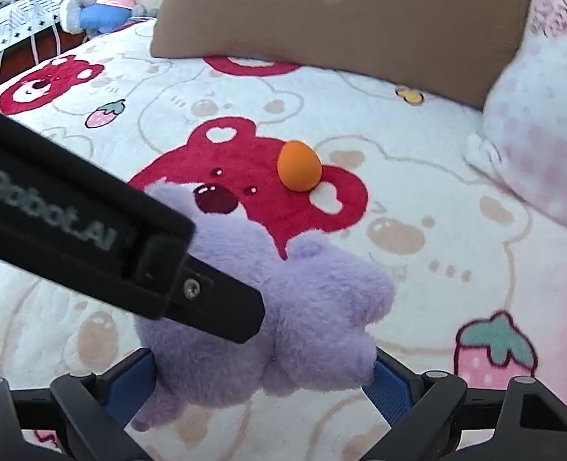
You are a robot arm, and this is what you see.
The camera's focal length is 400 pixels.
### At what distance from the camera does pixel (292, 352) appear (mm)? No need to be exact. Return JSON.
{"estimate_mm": 112}

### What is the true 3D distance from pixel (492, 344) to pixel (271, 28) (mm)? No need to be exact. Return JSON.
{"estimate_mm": 492}

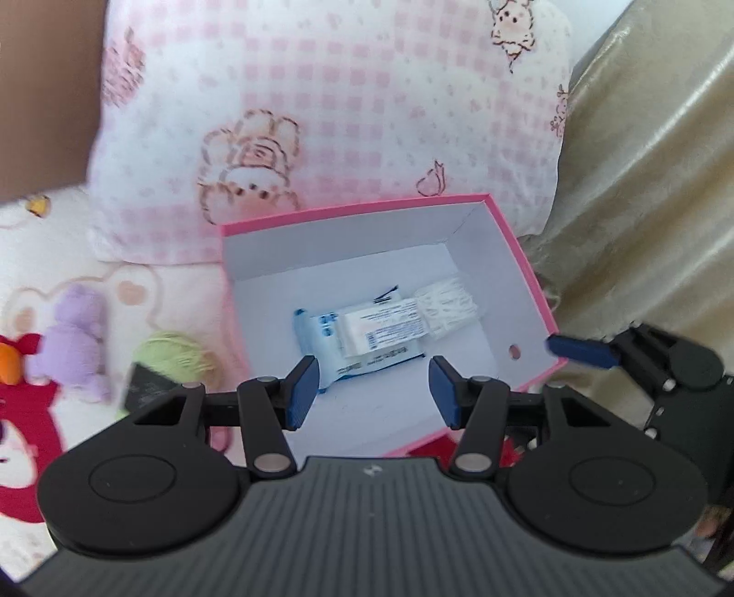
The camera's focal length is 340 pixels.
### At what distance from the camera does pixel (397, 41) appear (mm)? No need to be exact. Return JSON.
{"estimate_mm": 275}

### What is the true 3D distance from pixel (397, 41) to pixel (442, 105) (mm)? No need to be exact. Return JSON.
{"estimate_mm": 87}

